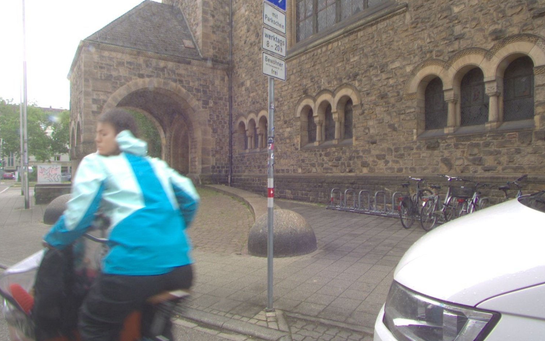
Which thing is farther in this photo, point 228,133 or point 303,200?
point 228,133

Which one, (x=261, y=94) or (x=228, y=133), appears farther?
(x=228, y=133)

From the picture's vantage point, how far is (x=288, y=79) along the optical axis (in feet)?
12.7

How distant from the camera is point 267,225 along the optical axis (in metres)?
6.30

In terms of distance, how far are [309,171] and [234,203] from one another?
316 cm

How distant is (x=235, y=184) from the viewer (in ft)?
61.6

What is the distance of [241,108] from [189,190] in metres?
17.2

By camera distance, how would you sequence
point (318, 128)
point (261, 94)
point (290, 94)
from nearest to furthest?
point (318, 128)
point (290, 94)
point (261, 94)

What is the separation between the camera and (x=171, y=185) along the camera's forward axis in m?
1.65

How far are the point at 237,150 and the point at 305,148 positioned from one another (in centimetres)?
569

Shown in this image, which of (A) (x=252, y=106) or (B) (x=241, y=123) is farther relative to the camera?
(B) (x=241, y=123)

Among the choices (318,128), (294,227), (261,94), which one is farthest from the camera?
(261,94)

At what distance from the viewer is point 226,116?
1917 cm

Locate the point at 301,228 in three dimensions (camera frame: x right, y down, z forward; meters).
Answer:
(0.50, 0.98, 6.25)

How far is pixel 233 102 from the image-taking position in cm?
1928

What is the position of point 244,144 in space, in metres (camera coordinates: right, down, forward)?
(-1.50, -1.35, 18.99)

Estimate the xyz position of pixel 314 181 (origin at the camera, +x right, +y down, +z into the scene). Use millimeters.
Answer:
(1578, 420, 13514)

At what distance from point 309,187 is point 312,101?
3.23 metres

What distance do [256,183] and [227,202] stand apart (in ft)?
12.6

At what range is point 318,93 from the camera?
13.4m

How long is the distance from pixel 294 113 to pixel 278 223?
9.18 metres

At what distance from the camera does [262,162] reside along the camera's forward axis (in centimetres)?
1676

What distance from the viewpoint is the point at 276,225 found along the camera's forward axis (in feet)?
20.3
